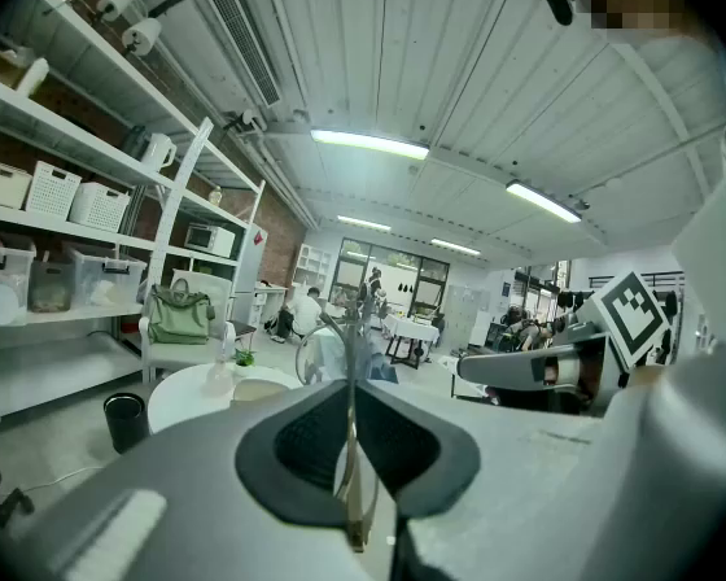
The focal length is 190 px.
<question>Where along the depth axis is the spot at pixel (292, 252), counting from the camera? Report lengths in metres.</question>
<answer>around 4.80 meters</answer>
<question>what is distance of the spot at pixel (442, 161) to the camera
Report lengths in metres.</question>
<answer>around 1.85 meters</answer>
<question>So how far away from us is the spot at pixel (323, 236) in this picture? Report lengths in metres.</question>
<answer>around 4.98 meters</answer>
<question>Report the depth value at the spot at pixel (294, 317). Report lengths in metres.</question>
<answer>around 2.67 meters</answer>
